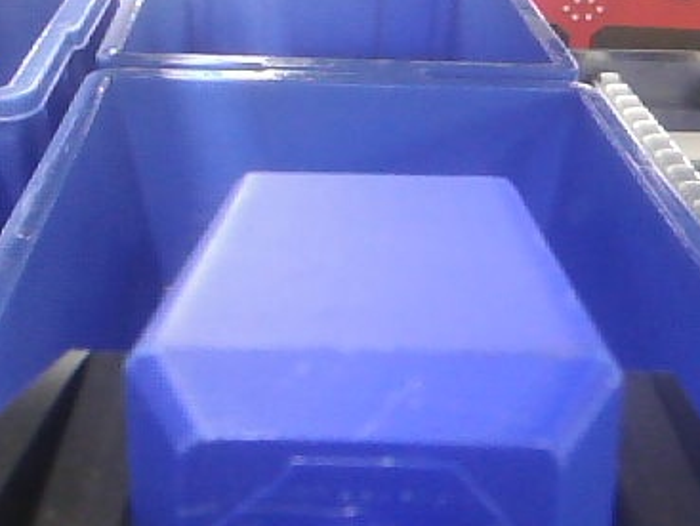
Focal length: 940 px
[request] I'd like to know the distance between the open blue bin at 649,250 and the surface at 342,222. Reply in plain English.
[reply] That's roughly 43.5 cm.
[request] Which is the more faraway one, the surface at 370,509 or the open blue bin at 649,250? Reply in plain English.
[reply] Probably the open blue bin at 649,250.
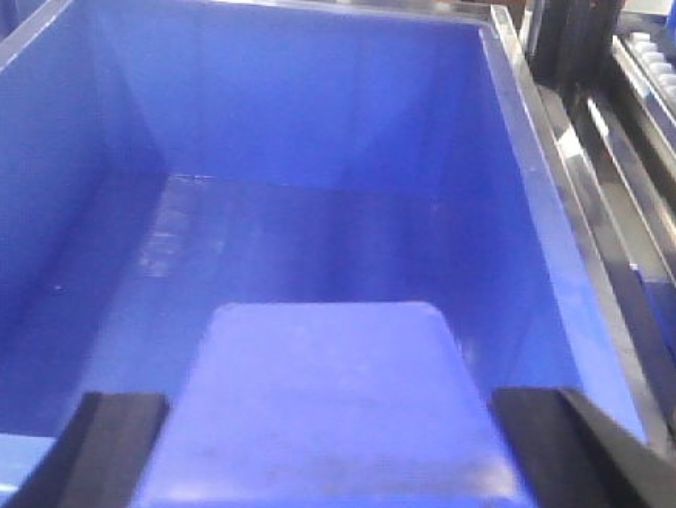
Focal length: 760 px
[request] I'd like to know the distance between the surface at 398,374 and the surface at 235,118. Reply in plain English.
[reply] That's roughly 61.1 cm.
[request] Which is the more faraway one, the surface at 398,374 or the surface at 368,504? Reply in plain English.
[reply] Probably the surface at 398,374.
